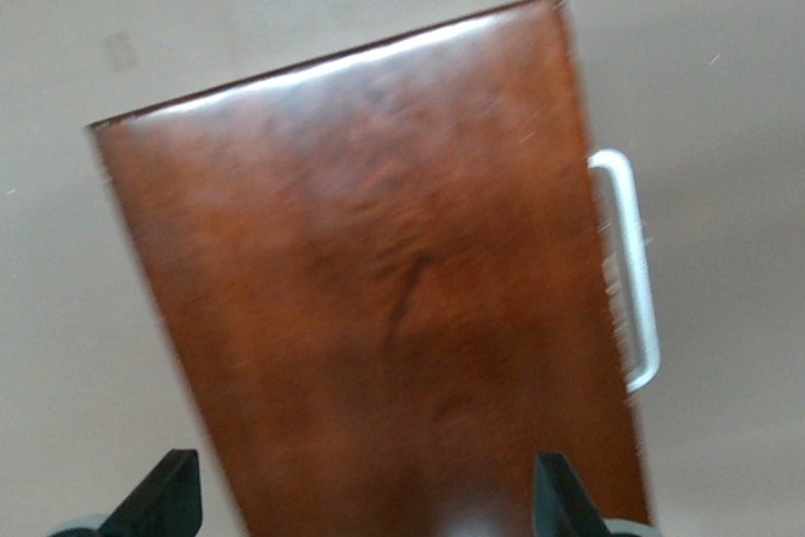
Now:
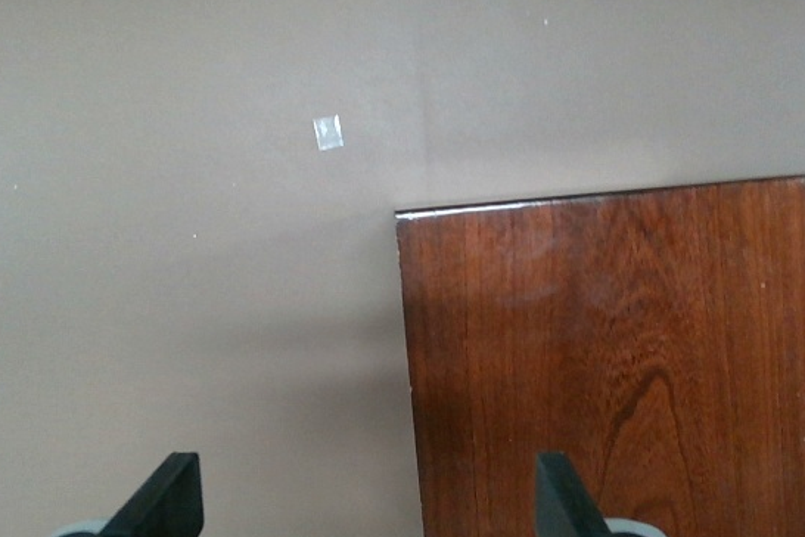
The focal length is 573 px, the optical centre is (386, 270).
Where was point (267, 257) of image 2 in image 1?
[95, 202]
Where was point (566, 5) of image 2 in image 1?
out of view
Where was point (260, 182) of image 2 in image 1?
[65, 122]
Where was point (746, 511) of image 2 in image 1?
[557, 394]
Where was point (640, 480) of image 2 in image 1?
[432, 378]
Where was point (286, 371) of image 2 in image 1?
[145, 316]
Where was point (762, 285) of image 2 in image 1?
[526, 137]
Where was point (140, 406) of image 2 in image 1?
[12, 374]
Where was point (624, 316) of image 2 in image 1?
[372, 200]
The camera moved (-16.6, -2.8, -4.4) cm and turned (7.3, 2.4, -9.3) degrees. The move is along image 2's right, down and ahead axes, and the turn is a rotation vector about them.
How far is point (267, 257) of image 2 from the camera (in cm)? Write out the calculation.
Same point in image 1: (95, 202)
Lens distortion: small
Without the rotation = (95, 202) rotated by (-7.3, -2.4, 9.3) degrees = (77, 226)
Shift in x = 77 − 267 = -190 px
Pixels from centre = 77 − 386 = -309 px
Depth = (focal length × move right − pixels from centre × move ahead) / shift = (573 × (-16.6) − (-309) × (-4.4)) / (-190) = (-9511.8 − 1359.6) / (-190) = -10871.4 / (-190) = 57.2 cm
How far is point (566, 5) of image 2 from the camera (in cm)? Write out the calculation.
Same point in image 1: out of view, so can't triangulate
Depth by eye ≈ 53.1 cm
